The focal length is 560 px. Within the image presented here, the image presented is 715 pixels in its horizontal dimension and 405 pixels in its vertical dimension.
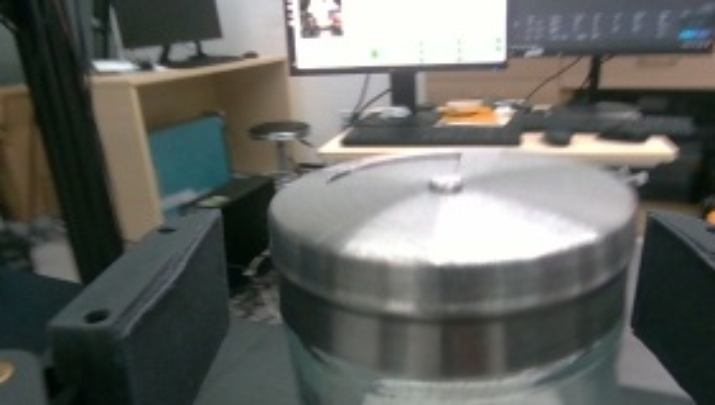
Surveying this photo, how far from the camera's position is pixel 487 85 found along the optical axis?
2343 millimetres

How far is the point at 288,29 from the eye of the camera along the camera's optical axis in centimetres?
164.3

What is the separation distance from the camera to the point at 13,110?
131.87 inches

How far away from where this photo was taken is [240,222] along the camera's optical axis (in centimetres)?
207.8

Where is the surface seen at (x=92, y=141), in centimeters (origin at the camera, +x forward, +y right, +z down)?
(127.5, -59.7, -13.8)

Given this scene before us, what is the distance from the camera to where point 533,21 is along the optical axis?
5.030 ft

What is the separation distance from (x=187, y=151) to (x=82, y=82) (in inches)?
75.47

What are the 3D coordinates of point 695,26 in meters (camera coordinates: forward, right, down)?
(1.403, 0.877, -0.455)

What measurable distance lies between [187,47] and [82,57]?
2.432 m

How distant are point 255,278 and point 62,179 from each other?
901 millimetres

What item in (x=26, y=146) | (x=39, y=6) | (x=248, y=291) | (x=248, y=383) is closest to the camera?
(x=248, y=383)

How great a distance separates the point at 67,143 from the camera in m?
1.236

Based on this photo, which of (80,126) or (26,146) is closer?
(80,126)

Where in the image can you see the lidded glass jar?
[454,327]

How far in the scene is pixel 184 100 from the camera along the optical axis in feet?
10.940

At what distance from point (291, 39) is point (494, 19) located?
1.939ft

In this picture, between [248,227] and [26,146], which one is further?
[26,146]

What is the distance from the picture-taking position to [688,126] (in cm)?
133.8
